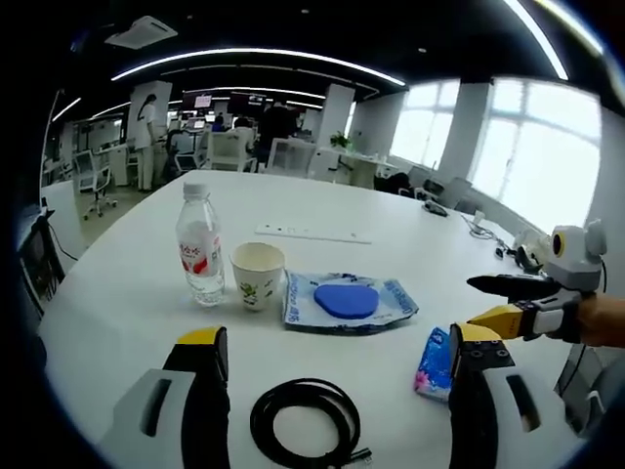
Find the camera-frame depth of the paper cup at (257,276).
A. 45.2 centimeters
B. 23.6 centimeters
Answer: B
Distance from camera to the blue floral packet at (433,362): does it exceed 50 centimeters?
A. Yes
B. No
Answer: B
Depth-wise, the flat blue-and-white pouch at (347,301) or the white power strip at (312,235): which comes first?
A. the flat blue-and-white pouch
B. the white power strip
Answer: A
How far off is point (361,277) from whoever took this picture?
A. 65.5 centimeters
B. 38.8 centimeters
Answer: B
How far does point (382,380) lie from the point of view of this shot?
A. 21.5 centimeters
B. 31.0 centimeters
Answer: A
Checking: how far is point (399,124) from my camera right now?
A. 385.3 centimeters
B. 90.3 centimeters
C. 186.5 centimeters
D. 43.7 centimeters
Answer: A
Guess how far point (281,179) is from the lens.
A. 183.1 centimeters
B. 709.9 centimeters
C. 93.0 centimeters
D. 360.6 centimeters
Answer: C
